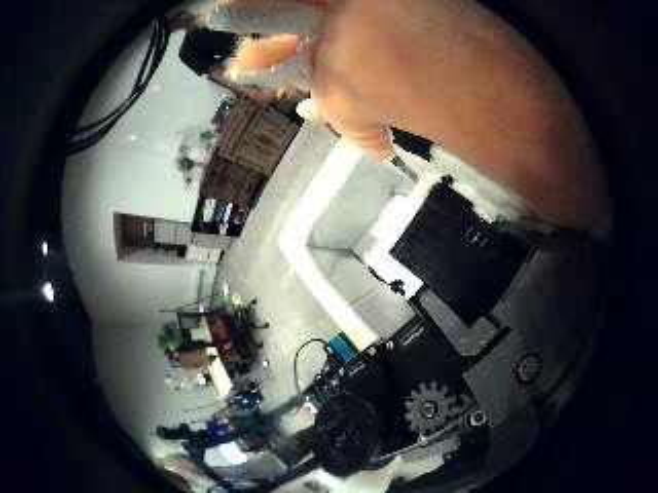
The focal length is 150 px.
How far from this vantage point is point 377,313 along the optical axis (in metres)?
0.195

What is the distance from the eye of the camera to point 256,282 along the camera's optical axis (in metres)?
2.033

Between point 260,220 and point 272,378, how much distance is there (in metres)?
2.382

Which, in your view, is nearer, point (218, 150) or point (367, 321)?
point (367, 321)

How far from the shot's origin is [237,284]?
240.8cm

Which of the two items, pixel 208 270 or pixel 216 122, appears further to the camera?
pixel 208 270

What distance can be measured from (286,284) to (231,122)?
1.973m

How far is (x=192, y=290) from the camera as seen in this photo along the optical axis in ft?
9.048

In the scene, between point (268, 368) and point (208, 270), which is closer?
point (268, 368)

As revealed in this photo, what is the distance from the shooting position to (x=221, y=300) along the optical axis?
9.496 ft

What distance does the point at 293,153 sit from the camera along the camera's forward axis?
5.886ft

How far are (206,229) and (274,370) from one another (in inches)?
92.87

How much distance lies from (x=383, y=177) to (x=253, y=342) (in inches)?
108.16

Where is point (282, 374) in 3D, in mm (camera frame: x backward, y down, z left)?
(-1618, 1769, 609)

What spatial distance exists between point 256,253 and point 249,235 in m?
0.373

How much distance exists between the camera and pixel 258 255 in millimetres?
2049

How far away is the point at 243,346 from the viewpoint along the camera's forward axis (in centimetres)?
205.4

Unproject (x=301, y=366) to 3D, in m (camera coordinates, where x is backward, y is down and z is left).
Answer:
(-1.440, 1.401, 0.306)

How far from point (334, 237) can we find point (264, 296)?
196.5 centimetres

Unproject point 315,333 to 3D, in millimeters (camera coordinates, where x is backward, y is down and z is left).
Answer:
(-1365, 882, 123)

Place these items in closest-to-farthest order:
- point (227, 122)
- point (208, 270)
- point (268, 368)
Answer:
point (227, 122)
point (268, 368)
point (208, 270)

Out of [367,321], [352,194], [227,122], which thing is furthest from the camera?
[227,122]

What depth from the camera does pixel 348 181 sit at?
0.703ft
